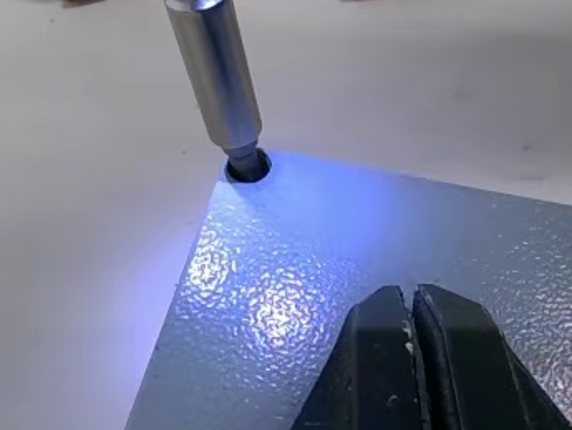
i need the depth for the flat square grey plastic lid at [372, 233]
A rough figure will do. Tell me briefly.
About 11cm from the camera.
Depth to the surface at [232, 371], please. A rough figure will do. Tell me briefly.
Close to 10cm.
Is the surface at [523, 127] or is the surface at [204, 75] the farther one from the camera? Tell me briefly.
The surface at [523, 127] is further away.
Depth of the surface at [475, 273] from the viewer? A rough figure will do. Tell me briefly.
11cm, roughly.
